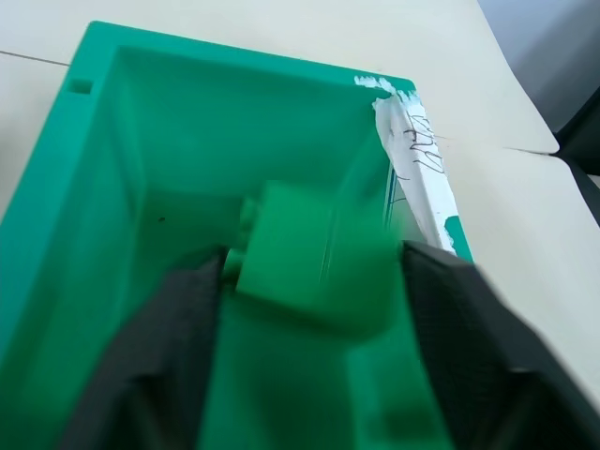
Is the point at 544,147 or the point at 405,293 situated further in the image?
the point at 544,147

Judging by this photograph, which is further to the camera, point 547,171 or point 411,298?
point 547,171

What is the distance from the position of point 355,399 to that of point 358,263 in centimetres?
6.4

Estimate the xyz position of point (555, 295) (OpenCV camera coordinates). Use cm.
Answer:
(16.1, 4.4, 22.6)

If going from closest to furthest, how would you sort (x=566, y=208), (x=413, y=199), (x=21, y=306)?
(x=21, y=306) < (x=413, y=199) < (x=566, y=208)

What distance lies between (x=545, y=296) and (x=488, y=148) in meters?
0.122

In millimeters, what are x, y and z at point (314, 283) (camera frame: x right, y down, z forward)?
(5, 15, 96)

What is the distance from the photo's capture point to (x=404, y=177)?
117 millimetres

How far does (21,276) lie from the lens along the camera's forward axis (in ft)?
0.256

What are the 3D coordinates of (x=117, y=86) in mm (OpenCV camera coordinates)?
(-58, -45, 120)

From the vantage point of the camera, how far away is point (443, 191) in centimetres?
11.0

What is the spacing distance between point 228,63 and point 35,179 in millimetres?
68

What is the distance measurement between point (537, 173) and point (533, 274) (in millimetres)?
100

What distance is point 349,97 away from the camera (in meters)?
0.136

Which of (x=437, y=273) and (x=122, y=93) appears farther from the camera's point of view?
(x=122, y=93)

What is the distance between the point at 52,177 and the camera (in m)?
0.092

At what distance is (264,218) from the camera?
10.4 cm

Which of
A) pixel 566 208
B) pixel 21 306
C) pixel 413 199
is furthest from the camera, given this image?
pixel 566 208

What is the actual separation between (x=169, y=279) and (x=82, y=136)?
0.055 meters

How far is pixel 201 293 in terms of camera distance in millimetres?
72

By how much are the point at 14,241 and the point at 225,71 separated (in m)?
0.080

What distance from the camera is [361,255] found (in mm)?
105

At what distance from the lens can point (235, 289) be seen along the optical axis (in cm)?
9.2
